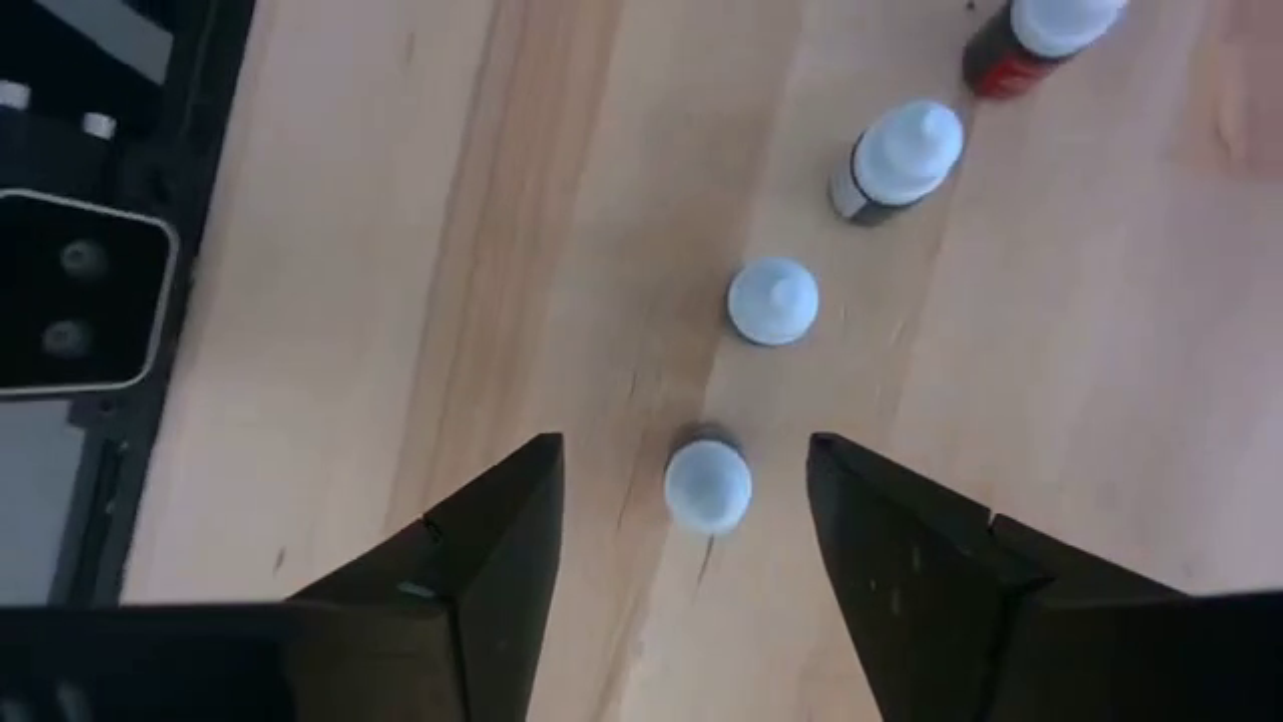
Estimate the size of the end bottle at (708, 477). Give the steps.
Physical size ≈ 1.9 cm
Edges: (708, 438), (708, 534)
Apparent size = 534 − 438 = 96 px
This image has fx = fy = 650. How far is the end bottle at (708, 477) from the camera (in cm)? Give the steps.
Distance from the camera = focal length × physical size / apparent size = 650 × 1.9 / 96 = 12.9 cm
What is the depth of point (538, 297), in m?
0.166
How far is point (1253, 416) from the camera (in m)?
0.150
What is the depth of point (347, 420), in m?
0.171
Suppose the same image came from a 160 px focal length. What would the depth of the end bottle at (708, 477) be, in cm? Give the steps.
Distance from the camera = focal length × physical size / apparent size = 160 × 1.9 / 96 = 3.2 cm
